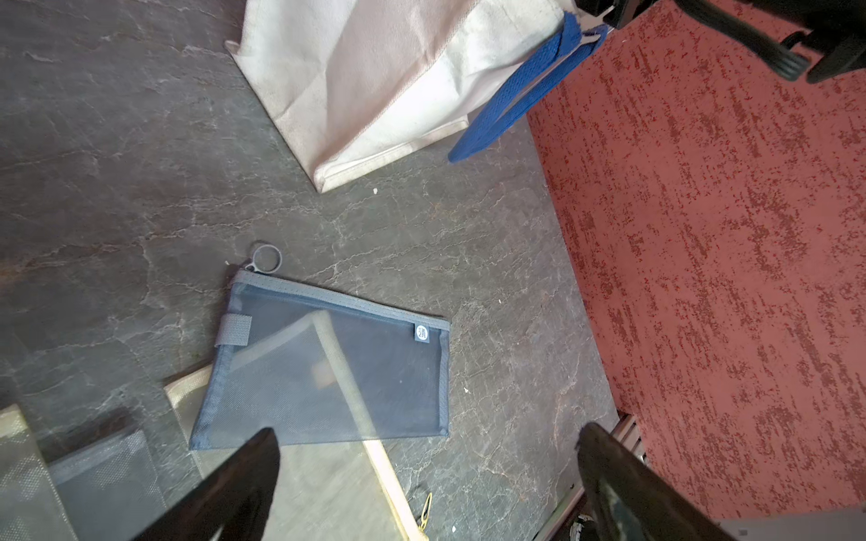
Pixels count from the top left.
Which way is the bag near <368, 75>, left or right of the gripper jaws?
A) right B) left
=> B) left
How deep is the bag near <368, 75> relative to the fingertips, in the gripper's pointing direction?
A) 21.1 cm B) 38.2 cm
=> A) 21.1 cm
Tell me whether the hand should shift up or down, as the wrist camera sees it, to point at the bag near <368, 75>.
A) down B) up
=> B) up
